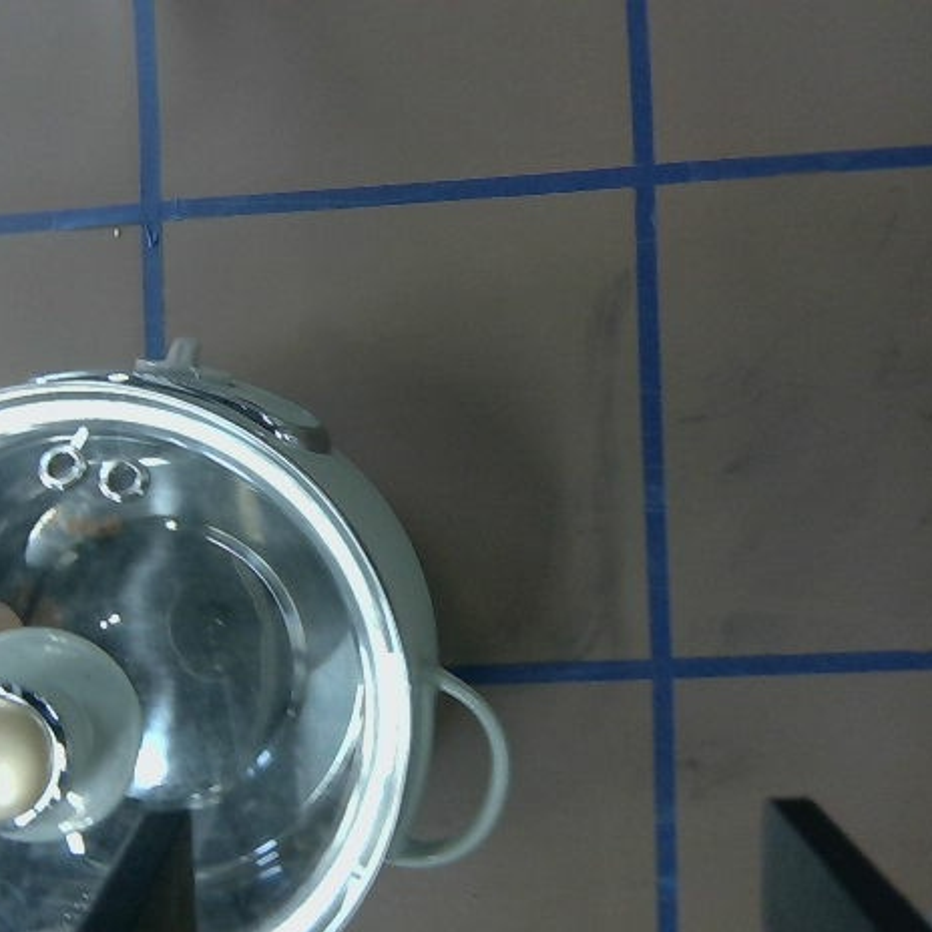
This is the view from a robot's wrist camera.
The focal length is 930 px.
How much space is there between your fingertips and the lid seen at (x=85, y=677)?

6.8 in in a straight line.

